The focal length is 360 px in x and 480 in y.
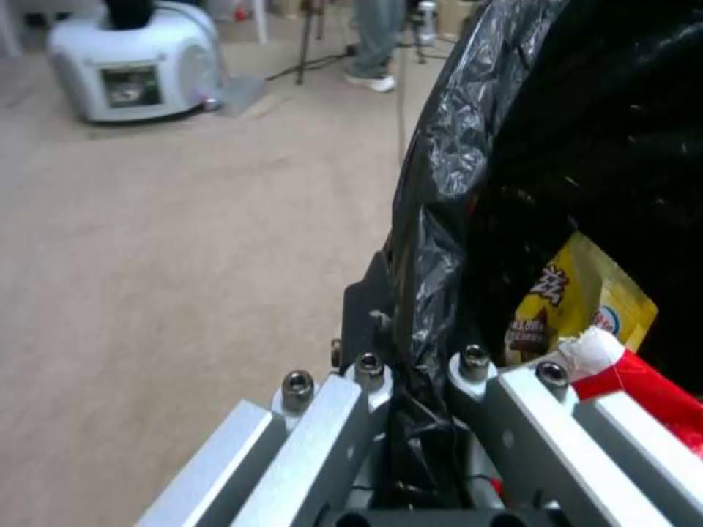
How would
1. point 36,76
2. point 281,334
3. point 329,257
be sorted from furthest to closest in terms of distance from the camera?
point 36,76 > point 329,257 > point 281,334

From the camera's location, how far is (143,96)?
112.6cm

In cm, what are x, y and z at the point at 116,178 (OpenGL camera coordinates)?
(-62.7, 17.7, -94.2)

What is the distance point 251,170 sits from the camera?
0.989m

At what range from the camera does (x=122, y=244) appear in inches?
29.78

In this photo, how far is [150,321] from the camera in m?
0.613

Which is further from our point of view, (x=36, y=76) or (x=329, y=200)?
(x=36, y=76)

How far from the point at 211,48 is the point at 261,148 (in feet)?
1.324

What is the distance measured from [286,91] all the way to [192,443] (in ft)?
3.818

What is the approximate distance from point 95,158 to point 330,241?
0.751 m

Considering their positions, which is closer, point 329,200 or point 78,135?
point 329,200

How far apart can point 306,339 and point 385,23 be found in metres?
1.120

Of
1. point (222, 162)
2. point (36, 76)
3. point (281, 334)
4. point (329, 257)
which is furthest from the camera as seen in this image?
point (36, 76)

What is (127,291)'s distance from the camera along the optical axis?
661mm

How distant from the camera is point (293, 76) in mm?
1520

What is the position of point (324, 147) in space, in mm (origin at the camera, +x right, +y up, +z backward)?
(-81, 274, -1093)

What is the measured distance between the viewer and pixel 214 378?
53.7cm

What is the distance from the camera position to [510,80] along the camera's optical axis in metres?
0.126

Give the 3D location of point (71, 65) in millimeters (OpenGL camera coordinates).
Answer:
(-840, 454, -1058)

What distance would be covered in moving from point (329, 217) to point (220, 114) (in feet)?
2.145

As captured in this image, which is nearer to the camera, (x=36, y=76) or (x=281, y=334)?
(x=281, y=334)

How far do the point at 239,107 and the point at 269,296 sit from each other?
0.800 metres

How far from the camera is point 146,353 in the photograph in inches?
22.33
